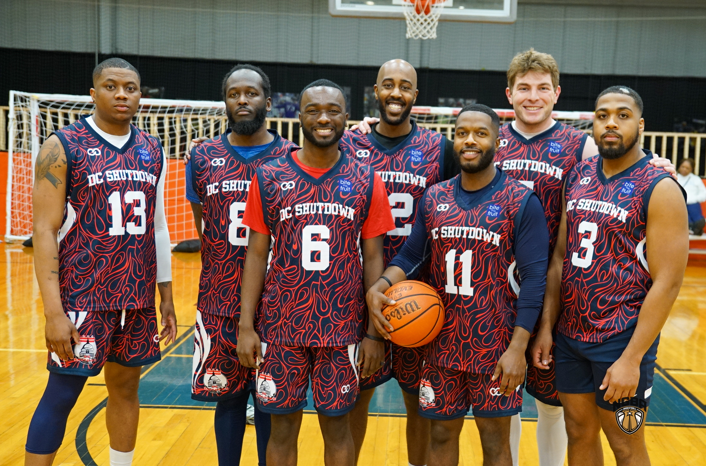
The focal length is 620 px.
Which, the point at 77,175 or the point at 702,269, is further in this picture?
the point at 702,269

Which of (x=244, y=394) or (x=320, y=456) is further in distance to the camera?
(x=320, y=456)

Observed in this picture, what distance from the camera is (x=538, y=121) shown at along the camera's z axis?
281 centimetres

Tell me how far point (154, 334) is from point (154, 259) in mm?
352

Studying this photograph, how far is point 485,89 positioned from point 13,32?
34.2 feet

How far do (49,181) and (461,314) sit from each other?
1.80 meters

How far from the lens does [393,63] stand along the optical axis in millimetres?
2840

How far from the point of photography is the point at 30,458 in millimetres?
2596

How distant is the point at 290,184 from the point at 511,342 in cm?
106

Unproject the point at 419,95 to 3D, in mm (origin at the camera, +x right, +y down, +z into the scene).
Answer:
(1480, -3077, 13789)

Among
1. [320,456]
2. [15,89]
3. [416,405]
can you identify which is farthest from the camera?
[15,89]

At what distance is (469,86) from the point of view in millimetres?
13500

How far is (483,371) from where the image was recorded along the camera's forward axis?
8.00 ft

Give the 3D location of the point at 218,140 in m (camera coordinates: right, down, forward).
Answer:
(-0.62, -0.42, 2.85)

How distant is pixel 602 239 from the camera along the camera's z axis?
2371mm

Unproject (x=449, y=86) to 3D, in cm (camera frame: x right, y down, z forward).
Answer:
(212, -322, 1357)

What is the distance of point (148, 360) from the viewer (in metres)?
2.81

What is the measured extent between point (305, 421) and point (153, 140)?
2.15 meters

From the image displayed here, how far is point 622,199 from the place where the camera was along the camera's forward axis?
7.70 feet

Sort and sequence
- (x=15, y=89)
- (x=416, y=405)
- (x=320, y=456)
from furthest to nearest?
(x=15, y=89), (x=320, y=456), (x=416, y=405)

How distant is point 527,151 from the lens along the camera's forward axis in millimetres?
2814

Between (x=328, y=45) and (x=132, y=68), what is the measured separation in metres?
11.6
